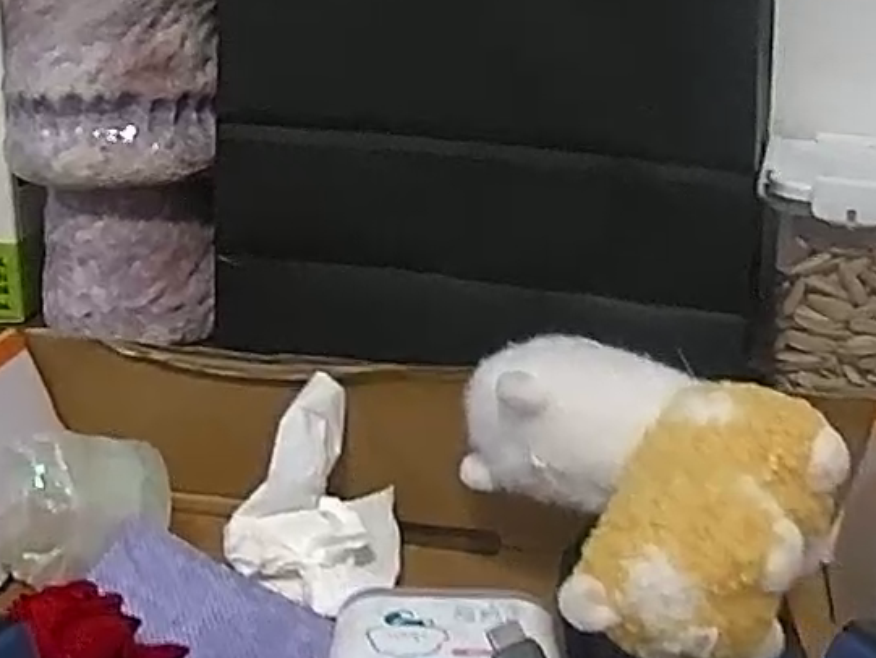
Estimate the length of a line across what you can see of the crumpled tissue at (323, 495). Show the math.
Physical size: about 5.2 cm
Endpoints: (269, 466), (400, 536)
Size in pixels = sqrt((400 - 269)^2 + (536 - 466)^2) = 149 px
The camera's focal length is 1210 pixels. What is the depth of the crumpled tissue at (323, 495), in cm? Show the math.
Depth = focal length * physical size / size in pixels = 1210 * 5.2 / 149 = 42.2 cm
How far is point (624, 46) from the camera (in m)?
0.493
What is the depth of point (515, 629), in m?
0.276
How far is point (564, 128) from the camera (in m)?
0.516
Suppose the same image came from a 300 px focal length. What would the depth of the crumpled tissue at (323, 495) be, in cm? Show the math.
Depth = focal length * physical size / size in pixels = 300 * 5.2 / 149 = 10.5 cm
